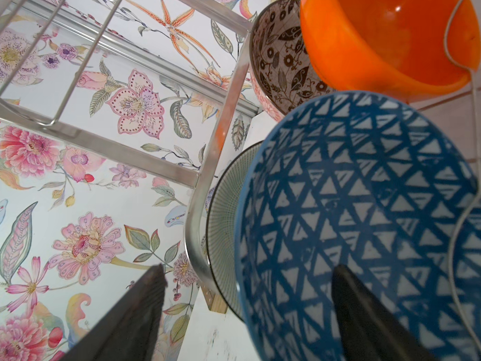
In the camera frame, which vertical direction should the end effector take to move away from the orange bowl at 389,13: up or down?
=> Down
Answer down or up: on screen, which way is the blue triangle bowl at 371,200 from the orange bowl at 389,13?
=> Down
Say the orange bowl at 389,13 slides left. Does it end up farther from the gripper?
=> No
left or right: which way must the blue triangle bowl at 371,200 be moved to line up with the gripper?
=> Left
